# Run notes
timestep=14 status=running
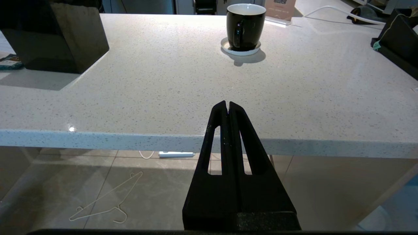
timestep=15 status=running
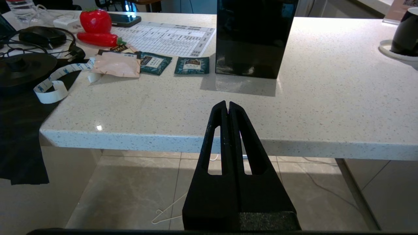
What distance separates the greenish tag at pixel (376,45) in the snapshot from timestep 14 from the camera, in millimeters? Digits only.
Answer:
549
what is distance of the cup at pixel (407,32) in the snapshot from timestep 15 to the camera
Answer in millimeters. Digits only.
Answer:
498
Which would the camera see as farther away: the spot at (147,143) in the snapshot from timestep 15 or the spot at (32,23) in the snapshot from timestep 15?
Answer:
spot at (32,23) in the snapshot from timestep 15
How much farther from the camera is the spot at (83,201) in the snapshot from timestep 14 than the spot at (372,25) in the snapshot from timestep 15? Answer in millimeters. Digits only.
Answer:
423
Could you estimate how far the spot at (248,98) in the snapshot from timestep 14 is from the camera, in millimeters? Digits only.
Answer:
398
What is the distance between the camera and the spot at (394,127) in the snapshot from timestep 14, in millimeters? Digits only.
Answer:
344
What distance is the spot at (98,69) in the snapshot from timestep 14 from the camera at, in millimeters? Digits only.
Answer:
472
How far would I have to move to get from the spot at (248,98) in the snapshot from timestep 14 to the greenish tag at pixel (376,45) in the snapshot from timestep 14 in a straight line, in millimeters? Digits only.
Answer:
424
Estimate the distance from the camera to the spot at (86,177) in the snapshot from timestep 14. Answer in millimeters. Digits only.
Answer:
1231
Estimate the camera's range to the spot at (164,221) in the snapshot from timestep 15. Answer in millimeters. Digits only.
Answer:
1057
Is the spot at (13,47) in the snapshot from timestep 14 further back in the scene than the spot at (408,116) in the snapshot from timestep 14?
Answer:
Yep
